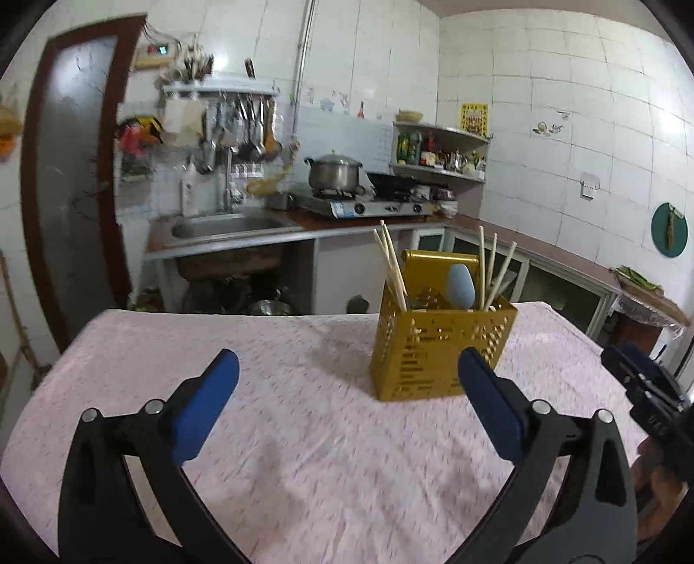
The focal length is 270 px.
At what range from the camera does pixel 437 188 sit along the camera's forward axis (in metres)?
1.99

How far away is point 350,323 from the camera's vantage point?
0.45m

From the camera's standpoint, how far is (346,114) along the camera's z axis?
1.48 m

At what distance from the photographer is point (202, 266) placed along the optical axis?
2.751 feet

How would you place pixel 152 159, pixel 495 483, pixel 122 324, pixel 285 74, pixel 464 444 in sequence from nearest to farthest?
pixel 495 483
pixel 464 444
pixel 122 324
pixel 152 159
pixel 285 74

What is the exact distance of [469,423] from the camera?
10.30 inches

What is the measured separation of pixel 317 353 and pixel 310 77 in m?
1.55

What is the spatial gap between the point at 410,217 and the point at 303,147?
0.73 meters

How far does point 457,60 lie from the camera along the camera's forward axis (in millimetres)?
1610

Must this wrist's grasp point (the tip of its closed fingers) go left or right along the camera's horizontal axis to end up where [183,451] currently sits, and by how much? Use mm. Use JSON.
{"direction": "left", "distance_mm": 49}

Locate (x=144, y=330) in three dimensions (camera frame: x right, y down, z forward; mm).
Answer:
(-337, 90, 347)

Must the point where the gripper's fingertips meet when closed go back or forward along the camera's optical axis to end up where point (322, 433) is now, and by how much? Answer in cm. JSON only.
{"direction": "forward", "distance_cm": 11.5}

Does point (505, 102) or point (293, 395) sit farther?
point (505, 102)

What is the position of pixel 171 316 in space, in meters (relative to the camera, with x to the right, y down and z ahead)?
(-0.312, 0.070, 0.401)

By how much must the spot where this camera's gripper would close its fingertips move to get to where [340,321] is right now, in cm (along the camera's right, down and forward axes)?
(-1.0, 4.2, 32.0)

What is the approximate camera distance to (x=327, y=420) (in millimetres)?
263

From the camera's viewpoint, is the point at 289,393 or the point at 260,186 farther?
the point at 260,186

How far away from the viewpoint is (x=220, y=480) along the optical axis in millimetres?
172

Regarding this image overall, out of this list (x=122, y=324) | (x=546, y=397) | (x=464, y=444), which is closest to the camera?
(x=464, y=444)

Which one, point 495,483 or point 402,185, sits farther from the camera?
point 402,185

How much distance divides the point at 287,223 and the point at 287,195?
0.35 m

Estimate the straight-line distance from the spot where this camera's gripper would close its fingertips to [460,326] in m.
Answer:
0.18

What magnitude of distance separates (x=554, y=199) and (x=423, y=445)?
1902mm

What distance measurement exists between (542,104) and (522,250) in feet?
3.92

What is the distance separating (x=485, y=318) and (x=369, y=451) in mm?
187

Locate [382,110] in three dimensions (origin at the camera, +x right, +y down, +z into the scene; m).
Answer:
(0.254, -1.180, 1.634)

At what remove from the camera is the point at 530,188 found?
150.7 centimetres
